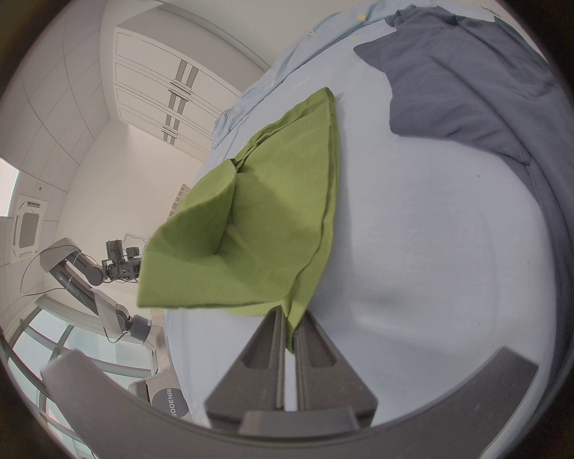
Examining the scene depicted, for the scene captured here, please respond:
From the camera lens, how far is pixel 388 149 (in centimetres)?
8.2

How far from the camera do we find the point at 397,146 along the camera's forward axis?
77 mm

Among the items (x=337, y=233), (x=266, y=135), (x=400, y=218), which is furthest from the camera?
(x=266, y=135)

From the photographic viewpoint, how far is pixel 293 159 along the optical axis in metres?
0.136

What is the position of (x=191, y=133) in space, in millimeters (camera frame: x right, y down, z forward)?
(-1172, -1182, 1526)

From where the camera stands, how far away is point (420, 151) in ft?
0.216

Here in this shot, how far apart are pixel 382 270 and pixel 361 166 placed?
2.65 inches

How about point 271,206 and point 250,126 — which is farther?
point 250,126

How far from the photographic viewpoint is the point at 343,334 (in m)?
0.065

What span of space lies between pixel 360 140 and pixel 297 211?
7.3cm

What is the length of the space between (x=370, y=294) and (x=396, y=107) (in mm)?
123

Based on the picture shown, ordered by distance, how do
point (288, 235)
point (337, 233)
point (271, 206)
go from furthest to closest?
point (271, 206), point (288, 235), point (337, 233)

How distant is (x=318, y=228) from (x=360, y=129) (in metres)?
0.089

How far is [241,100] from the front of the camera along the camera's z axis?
24.94 inches

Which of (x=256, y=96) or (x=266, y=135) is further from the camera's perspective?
(x=256, y=96)

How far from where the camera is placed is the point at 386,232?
0.226 feet

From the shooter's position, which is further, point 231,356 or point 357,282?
point 231,356

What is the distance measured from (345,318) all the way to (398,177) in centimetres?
8.1

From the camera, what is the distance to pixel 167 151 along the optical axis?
6.273 ft

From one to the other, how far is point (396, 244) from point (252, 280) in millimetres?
97

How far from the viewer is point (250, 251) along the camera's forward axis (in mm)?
130

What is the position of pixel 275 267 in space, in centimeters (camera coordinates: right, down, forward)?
(-0.8, 2.6, 10.6)

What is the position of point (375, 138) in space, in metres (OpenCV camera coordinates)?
(0.063, -0.065, 0.091)
